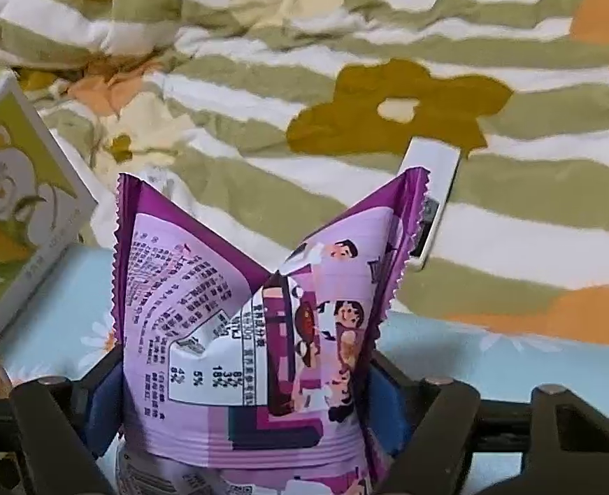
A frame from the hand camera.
the green-striped flower quilt at (549, 117) distance to camera: 0.520 meters.
the spot at pixel (181, 131) minus the purple snack bag at (235, 320) depth: 0.616 meters.
depth to the spot at pixel (148, 453): 0.105 meters.
the spot at pixel (253, 475) depth (from camera): 0.104 meters.
